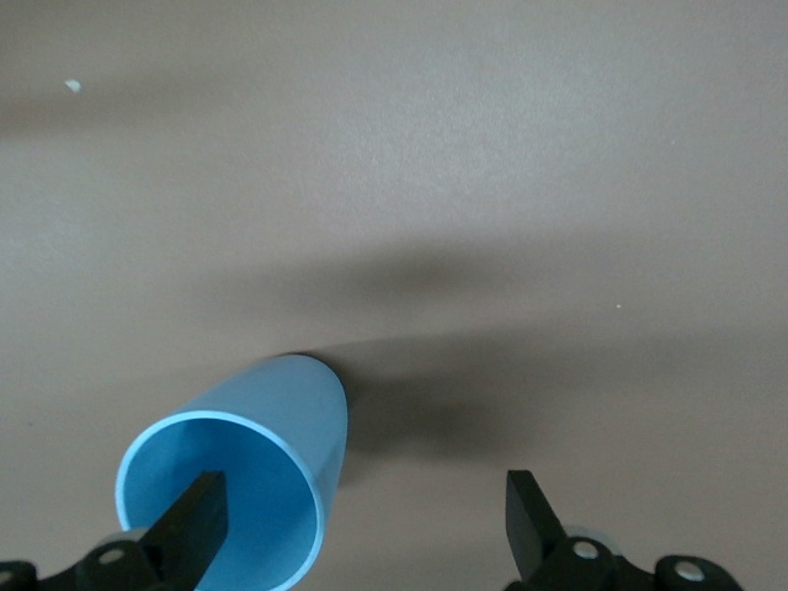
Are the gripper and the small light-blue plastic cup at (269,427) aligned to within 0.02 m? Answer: No.
